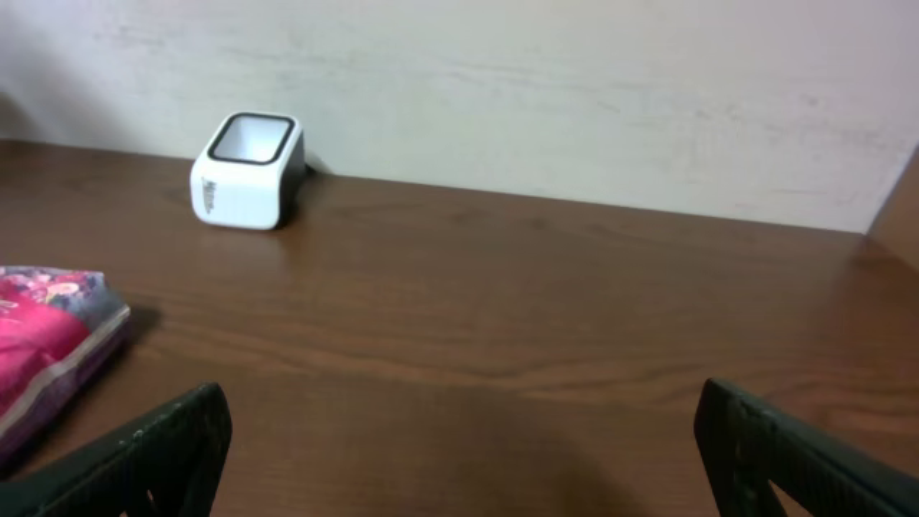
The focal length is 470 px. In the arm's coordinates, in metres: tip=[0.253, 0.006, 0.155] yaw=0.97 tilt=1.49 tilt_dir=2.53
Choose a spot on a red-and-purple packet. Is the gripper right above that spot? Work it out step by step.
Red-and-purple packet: pixel (65, 315)
Spot straight below the gripper: below the picture
Error right in the picture ≈ -0.220 m
Error up in the picture ≈ 0.149 m
Picture right, in the arm's axes = (cos(yaw), sin(yaw)) = (cos(0.97), sin(0.97)) = (0.565, 0.825)
Picture up, in the arm's axes = (-sin(yaw), cos(yaw)) = (-0.825, 0.565)
Move = error right × picture right + error up × picture up = -0.220 × (0.565, 0.825) + 0.149 × (-0.825, 0.565) = (-0.247, -0.097) m
Target = tip + move = (0.253, 0.006) + (-0.247, -0.097) = (0.006, -0.091) m
Distance to move = √((-0.247)² + (-0.097)²) = 0.265 m
Lined up (within 0.02 m)? 0.265 ≥ 0.02, so no
